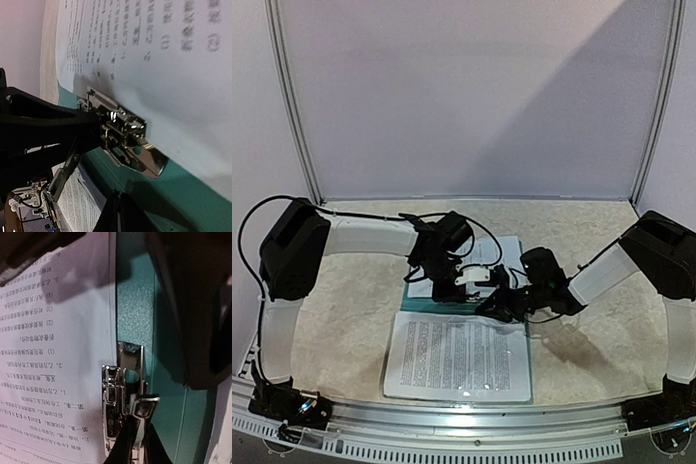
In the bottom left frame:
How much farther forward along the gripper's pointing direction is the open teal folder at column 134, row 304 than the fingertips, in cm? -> Roughly 3.5 cm.
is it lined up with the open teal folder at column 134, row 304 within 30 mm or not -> No.
